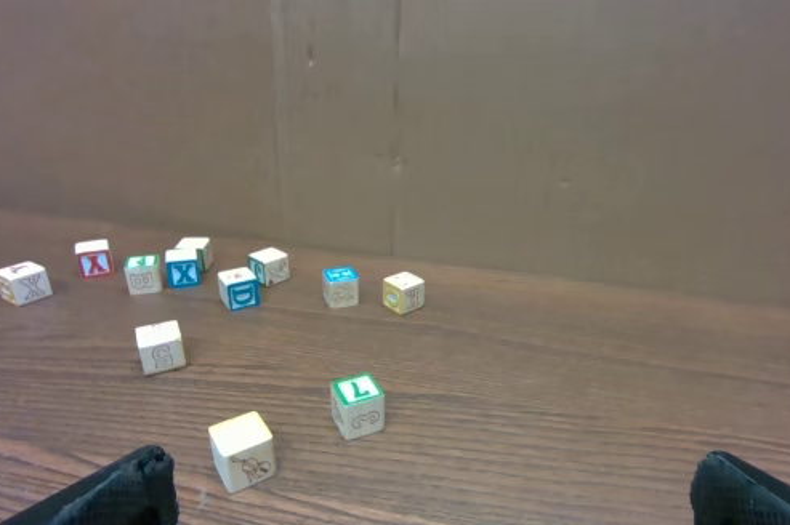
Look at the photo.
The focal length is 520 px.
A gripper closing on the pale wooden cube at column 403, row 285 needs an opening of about 4.0 cm.
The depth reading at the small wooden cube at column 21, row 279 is 48.0 cm.
